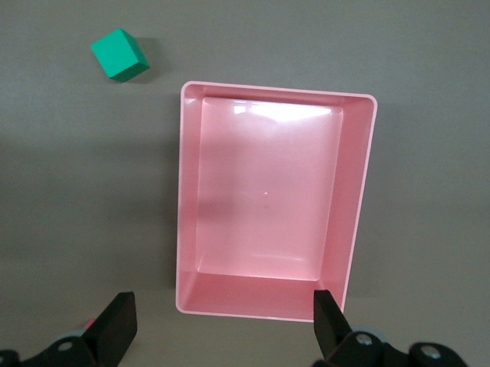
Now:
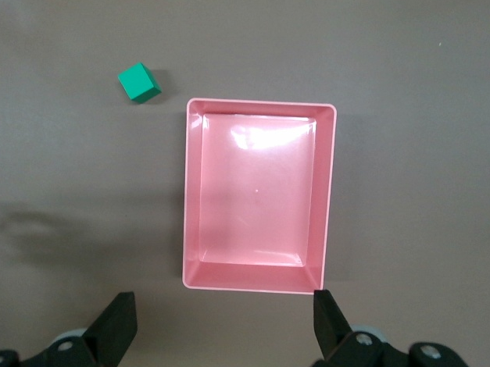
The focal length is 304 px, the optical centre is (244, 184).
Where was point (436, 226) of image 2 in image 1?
[475, 239]
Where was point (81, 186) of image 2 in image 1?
[54, 182]
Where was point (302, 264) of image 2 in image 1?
[316, 278]
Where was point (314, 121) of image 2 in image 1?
[341, 111]
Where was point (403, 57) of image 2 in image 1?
[461, 29]
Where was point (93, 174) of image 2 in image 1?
[67, 168]
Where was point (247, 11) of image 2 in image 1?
out of view
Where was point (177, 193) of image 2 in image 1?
[169, 193]
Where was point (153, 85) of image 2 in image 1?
[138, 59]
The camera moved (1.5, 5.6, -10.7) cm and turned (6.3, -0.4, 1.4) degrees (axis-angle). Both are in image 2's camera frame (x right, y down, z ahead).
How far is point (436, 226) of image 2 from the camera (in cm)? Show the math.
Match in image 1: (475, 239)
Lens distortion: small
With the camera's turn undone = (475, 239) rotated by (-6.3, 0.4, -1.4) degrees = (486, 269)
Disparity in x = 486 - 436 = 50 px
Pixels from centre = 486 - 244 = 242 px
Depth = (focal length × move right - pixels from centre × move ahead) / disparity = (304 × 1.5 - 242 × (-10.7)) / 50 = (456 - (-2589.4)) / 50 = 3045.4 / 50 = 60.9 cm
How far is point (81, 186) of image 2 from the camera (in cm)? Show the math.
Match in image 1: (54, 182)
Lens distortion: small
With the camera's turn undone = (54, 182) rotated by (-6.3, 0.4, -1.4) degrees = (56, 220)
Disparity in y = 220 - 186 = 34 px
Pixels from centre = 220 - 184 = 36 px
Depth = (focal length × move down - pixels from centre × move ahead) / disparity = (304 × 5.6 - 36 × (-10.7)) / 34 = (1702.4 - (-385.2)) / 34 = 2087.6 / 34 = 61.4 cm
